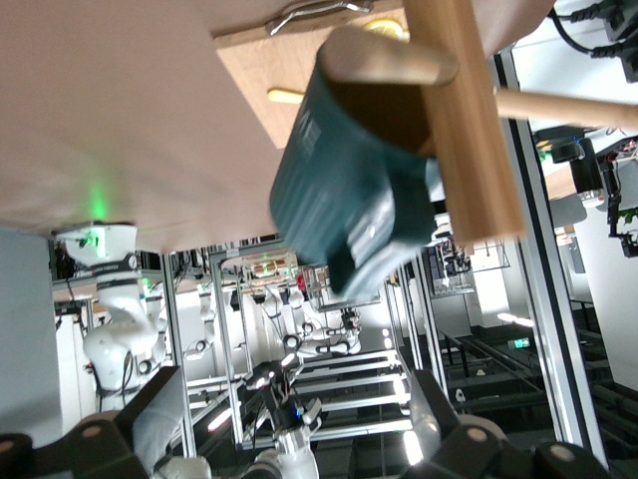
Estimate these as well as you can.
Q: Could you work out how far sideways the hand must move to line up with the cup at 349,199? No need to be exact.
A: 2 centimetres right
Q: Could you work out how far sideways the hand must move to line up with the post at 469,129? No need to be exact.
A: 6 centimetres right
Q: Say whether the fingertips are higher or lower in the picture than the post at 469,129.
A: lower
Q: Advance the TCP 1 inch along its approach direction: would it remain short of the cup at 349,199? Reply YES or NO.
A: NO
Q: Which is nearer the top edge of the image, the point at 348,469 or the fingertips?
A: the fingertips
